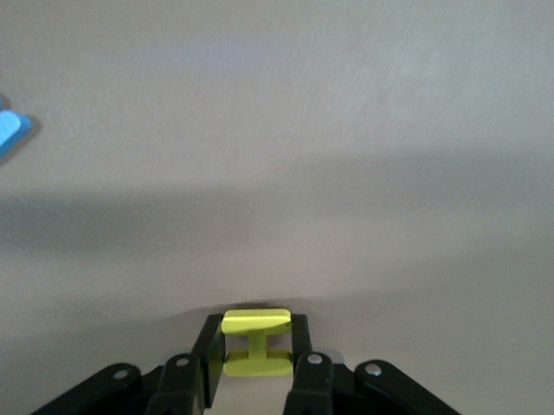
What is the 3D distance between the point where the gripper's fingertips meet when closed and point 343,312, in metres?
0.046

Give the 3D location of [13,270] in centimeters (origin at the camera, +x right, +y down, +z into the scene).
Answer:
(-12.6, 2.9, 15.8)

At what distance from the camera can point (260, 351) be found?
0.481ft

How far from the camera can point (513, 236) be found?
17.4cm

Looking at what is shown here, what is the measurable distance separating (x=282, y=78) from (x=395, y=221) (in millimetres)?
88

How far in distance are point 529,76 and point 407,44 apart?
6.3 centimetres

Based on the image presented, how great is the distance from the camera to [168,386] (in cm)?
10.0

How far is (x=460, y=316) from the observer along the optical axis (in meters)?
0.180

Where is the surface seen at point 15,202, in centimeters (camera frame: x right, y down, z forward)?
(-12.1, -0.3, 15.2)

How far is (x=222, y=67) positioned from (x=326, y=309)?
0.418ft

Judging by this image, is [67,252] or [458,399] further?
[458,399]

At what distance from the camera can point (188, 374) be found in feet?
0.353

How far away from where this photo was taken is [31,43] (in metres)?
0.142

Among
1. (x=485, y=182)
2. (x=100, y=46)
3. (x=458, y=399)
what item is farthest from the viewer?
(x=458, y=399)

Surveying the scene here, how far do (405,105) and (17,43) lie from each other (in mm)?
173

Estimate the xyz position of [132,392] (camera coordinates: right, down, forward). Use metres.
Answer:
(-0.046, 0.058, 0.105)

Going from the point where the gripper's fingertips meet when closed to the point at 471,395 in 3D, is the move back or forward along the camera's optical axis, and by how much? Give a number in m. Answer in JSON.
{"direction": "forward", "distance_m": 0.025}

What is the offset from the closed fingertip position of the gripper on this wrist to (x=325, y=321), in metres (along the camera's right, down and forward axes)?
(0.035, -0.001, 0.010)

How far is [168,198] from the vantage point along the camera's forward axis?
15.7 cm

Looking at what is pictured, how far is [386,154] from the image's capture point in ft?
0.530

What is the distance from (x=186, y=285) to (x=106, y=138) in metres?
0.078

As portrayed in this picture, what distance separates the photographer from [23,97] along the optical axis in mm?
145

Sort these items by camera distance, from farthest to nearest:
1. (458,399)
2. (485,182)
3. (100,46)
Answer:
(458,399) > (485,182) > (100,46)

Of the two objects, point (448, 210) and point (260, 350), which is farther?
point (448, 210)

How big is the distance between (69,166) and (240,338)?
0.365ft

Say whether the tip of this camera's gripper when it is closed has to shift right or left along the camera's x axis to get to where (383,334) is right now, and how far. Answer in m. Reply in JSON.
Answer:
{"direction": "right", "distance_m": 0.066}
